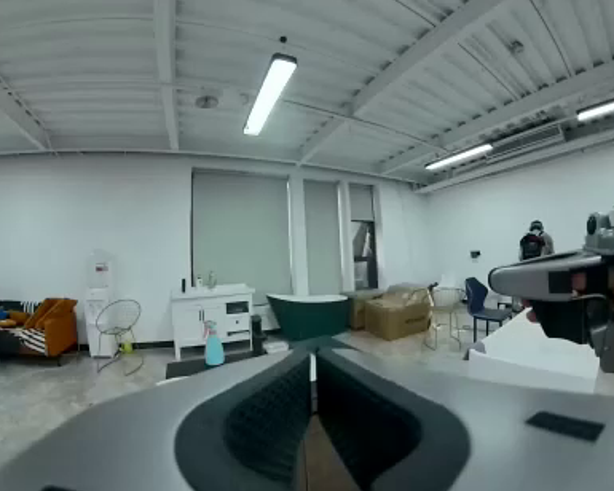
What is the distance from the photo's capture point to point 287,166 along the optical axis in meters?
3.837

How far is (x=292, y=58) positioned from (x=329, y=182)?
2.875 m

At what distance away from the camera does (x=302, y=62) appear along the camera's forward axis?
5.810 feet

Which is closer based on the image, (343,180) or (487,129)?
(487,129)

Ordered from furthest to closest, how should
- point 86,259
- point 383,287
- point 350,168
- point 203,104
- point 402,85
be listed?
point 383,287, point 350,168, point 86,259, point 402,85, point 203,104

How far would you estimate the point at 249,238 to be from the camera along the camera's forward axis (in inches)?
140.21

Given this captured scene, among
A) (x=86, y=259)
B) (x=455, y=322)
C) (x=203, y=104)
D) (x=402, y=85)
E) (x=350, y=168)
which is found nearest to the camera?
(x=203, y=104)

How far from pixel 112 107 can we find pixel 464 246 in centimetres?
607.3

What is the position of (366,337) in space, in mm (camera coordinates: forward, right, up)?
(3155, 806, -1264)

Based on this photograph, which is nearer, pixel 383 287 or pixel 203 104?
pixel 203 104

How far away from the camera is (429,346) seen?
2622mm

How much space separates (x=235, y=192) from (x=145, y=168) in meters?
1.336

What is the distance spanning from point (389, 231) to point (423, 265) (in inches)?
47.38

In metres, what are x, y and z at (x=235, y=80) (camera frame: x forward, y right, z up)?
(1.930, -0.677, 1.549)

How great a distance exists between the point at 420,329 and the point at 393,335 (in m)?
0.497

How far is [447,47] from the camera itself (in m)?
1.306

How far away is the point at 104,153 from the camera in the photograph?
8.540 ft

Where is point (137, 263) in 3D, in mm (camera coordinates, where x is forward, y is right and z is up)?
(2767, -2204, -257)

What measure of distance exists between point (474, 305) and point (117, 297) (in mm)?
4314

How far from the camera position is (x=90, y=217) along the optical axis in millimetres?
2505

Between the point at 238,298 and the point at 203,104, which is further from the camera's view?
the point at 238,298

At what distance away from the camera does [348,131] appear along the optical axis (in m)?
3.057

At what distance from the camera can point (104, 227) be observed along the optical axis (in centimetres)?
259.0
